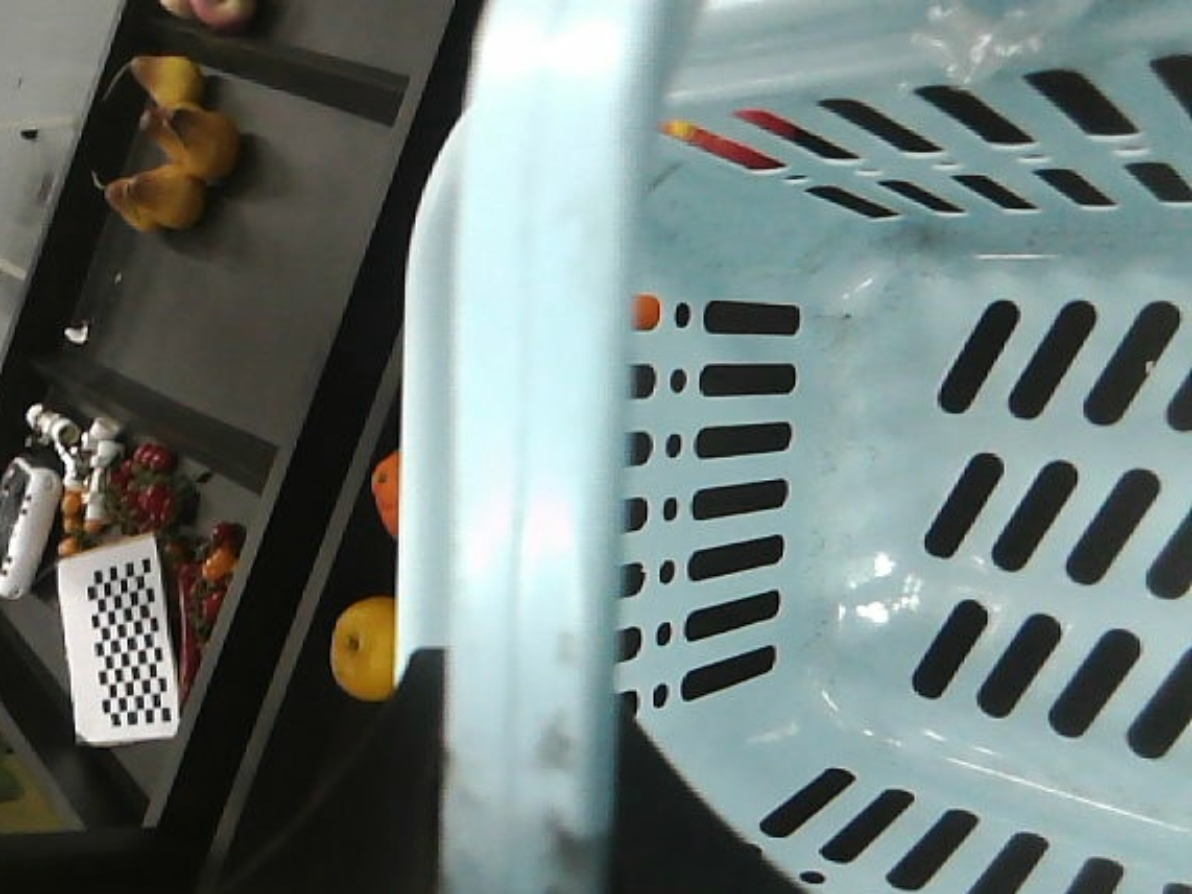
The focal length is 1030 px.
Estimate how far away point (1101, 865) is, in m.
0.256
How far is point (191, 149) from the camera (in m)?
1.167
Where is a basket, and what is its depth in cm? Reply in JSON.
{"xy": [884, 443], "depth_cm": 29.7}
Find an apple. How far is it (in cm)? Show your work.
Pixel: (364, 631)
Opposite edges: (363, 600), (363, 698)
Apparent span = 698 - 600 = 98 px
True span ≈ 7.5 cm
Depth = focal length · true span / apparent span = 1030 · 7.5 / 98 = 78.8 cm
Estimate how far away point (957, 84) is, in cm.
17.1
